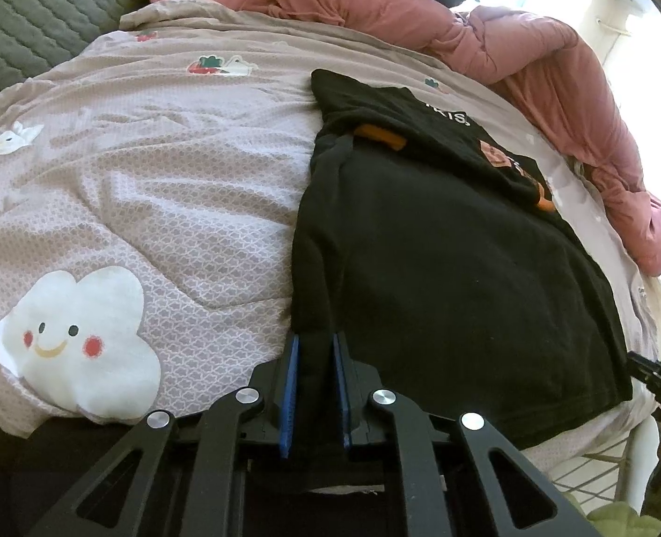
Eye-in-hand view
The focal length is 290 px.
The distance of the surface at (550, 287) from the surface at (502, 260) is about 3 inches.
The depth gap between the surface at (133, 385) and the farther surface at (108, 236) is 1 inch.
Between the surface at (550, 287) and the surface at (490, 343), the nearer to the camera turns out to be the surface at (490, 343).
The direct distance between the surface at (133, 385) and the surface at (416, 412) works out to 4 inches.
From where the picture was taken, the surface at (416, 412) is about 3 inches away.
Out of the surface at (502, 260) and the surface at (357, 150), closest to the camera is the surface at (502, 260).
